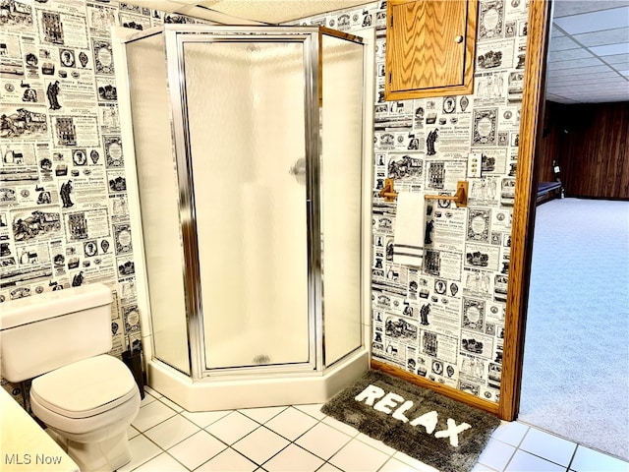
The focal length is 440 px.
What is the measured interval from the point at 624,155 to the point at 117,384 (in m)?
11.1

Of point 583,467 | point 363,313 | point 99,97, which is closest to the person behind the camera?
point 583,467

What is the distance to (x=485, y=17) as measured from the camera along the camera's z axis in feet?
6.64

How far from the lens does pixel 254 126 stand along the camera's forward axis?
2.37 m

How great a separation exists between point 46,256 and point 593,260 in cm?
539

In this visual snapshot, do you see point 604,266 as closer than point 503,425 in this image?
No

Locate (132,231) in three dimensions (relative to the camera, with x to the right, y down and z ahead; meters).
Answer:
(-1.04, -0.03, 2.49)

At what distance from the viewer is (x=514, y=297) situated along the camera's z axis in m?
2.12

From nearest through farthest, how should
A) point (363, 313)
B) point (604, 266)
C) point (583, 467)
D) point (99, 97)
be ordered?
point (583, 467) < point (99, 97) < point (363, 313) < point (604, 266)

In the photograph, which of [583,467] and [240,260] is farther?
[240,260]

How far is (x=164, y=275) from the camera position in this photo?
246cm

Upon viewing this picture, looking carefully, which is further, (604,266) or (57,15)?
(604,266)

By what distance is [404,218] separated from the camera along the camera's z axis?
2365 millimetres

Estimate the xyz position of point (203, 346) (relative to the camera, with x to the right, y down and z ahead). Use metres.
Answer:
(-0.59, 0.59, 2.36)

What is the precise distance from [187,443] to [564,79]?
6.71 metres

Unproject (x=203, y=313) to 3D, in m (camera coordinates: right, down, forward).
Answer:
(-0.60, 0.42, 2.37)

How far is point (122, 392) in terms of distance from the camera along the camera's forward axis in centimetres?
185

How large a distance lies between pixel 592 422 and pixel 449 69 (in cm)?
191

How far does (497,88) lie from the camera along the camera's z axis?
6.70ft

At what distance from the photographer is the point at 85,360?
6.91 feet

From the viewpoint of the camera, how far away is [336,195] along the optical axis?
243 cm

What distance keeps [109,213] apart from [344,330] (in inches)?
58.2

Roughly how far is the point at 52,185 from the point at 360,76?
1.70 m
